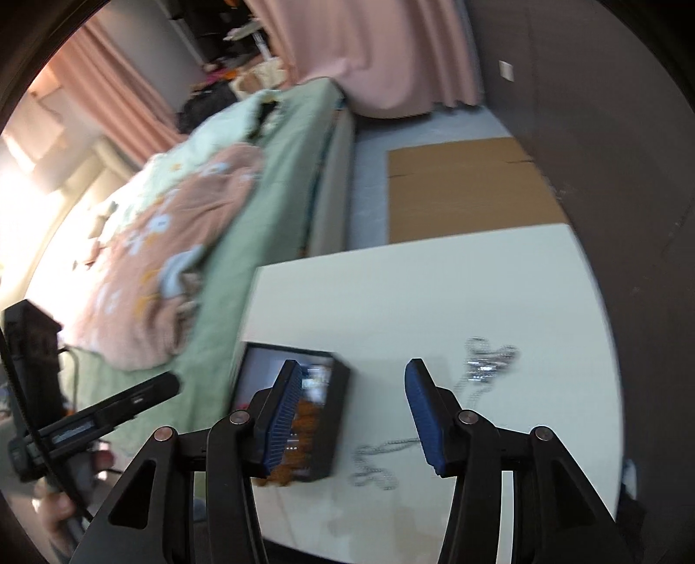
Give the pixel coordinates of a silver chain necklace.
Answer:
(486, 360)

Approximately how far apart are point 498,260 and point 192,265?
473 mm

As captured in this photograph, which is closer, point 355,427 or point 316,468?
point 316,468

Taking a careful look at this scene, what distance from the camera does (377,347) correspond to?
0.868 feet

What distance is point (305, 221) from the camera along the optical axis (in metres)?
0.585

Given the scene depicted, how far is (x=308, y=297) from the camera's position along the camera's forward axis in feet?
1.070

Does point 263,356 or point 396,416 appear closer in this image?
point 396,416

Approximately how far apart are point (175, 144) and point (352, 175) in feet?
4.625

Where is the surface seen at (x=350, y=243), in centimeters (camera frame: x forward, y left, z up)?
(95.5, 0.3, 20.1)

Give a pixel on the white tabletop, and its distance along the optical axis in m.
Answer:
(434, 295), 0.268 m

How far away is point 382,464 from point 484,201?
36.29 inches

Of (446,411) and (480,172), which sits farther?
(480,172)

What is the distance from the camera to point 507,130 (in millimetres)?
993

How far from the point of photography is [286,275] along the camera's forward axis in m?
0.357

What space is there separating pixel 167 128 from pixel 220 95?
0.452 metres

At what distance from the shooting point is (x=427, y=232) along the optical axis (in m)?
0.862

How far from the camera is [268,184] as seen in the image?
53.0 cm

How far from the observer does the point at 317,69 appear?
1.007 m

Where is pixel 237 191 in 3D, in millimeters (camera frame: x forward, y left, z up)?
(524, 255, 238)
